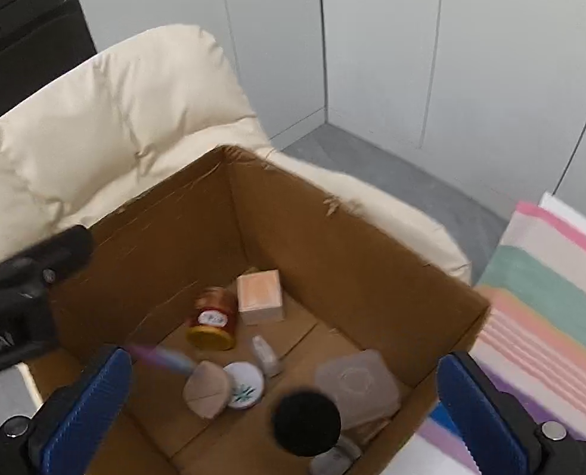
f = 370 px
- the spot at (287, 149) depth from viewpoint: 1345 mm
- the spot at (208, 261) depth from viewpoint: 448 mm
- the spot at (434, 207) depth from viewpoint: 1120 mm
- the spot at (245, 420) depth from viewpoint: 379 mm
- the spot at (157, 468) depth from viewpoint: 295 mm
